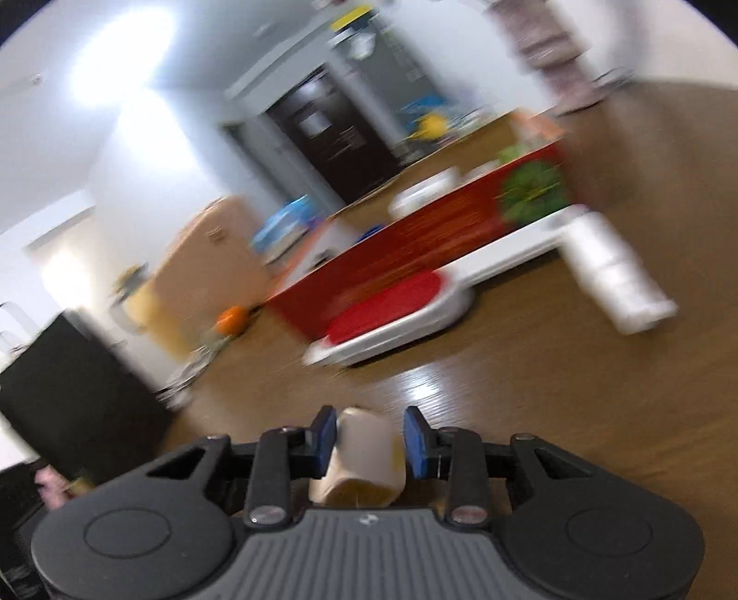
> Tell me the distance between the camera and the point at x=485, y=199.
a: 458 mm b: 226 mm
b
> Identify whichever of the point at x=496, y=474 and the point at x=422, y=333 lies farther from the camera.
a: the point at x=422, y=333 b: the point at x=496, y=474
a
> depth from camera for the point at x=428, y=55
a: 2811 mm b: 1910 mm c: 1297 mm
b
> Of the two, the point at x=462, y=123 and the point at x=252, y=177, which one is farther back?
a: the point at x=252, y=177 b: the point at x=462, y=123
a
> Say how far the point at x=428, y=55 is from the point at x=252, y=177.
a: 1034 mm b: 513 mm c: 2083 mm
c
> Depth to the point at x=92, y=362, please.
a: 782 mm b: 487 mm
b
